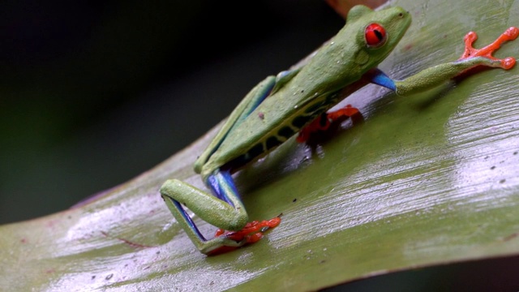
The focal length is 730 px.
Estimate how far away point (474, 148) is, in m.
0.121
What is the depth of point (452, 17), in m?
0.145
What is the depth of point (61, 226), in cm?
17.2
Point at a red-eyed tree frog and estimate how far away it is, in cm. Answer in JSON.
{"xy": [298, 113], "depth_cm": 15.1}
